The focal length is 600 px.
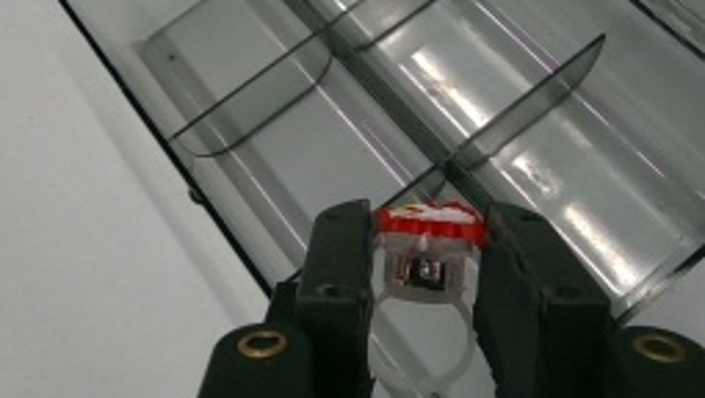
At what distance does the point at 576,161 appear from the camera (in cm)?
18.6

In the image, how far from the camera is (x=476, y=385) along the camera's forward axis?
0.169 meters

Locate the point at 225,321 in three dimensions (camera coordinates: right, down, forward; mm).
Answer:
(-39, 38, 186)

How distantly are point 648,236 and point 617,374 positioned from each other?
0.414 ft

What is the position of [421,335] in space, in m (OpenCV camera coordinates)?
(0.020, 0.040, 0.176)

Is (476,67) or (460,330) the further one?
(476,67)

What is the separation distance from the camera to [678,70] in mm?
191

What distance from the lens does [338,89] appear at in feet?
0.682

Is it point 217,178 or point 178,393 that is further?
point 217,178

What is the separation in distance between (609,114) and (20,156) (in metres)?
0.205

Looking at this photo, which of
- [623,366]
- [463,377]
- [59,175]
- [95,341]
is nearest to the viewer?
[623,366]

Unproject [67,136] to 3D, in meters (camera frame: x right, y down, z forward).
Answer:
(-0.103, -0.023, 0.219)

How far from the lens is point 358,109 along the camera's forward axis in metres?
0.204

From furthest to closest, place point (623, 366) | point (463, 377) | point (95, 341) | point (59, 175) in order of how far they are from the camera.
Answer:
point (59, 175), point (95, 341), point (463, 377), point (623, 366)

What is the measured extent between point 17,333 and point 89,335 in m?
0.026

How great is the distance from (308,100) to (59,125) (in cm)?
9.3

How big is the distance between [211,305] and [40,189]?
8.0 cm

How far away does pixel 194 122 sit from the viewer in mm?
184

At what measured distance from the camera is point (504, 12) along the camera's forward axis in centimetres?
20.8

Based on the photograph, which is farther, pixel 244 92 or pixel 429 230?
pixel 244 92

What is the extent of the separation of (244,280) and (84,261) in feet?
0.186

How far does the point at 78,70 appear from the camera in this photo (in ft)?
0.750

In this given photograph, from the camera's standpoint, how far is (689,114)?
0.185 metres
